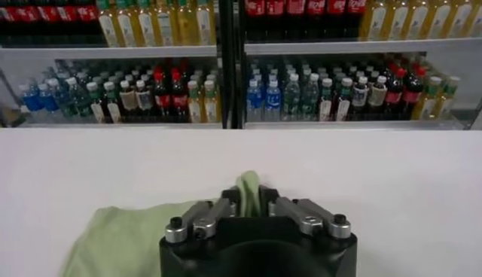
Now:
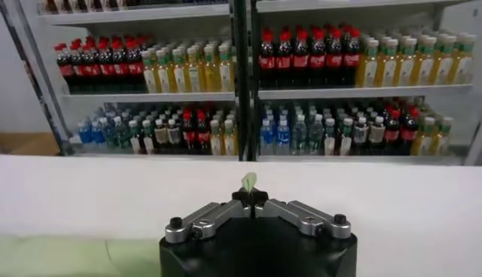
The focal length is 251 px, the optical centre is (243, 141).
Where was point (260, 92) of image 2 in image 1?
[246, 46]
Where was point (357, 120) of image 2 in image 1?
[356, 81]
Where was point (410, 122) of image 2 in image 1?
[414, 82]
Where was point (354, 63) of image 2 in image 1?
[359, 10]
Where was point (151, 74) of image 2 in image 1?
[108, 21]
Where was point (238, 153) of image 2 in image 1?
[221, 119]
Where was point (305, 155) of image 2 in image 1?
[297, 121]
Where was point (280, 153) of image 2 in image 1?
[269, 119]
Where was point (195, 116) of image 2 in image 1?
[169, 76]
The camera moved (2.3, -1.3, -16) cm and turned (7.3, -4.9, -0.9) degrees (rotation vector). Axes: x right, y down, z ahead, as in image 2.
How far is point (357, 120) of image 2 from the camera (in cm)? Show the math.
In image 1: (356, 81)
Lens distortion: small
With the camera's turn undone = (356, 81) rotated by (-7.3, 4.9, 0.9) degrees = (381, 114)
Disparity in x = 381 - 357 = 24 px
Pixels from centre = 381 - 243 = 138 px
Depth = (focal length * move right - pixels from centre * move ahead) / disparity = (251 * 2.3 - 138 * (-16)) / 24 = (577.3 - (-2208)) / 24 = 2785.3 / 24 = 116.1 cm
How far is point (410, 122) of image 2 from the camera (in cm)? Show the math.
In image 1: (414, 82)
Lens distortion: small
With the camera's turn undone = (414, 82) rotated by (-7.3, 4.9, 0.9) degrees = (444, 115)
Disparity in x = 444 - 410 = 34 px
Pixels from centre = 444 - 243 = 201 px
Depth = (focal length * move right - pixels from centre * move ahead) / disparity = (251 * 2.3 - 201 * (-16)) / 34 = (577.3 - (-3216)) / 34 = 3793.3 / 34 = 111.6 cm
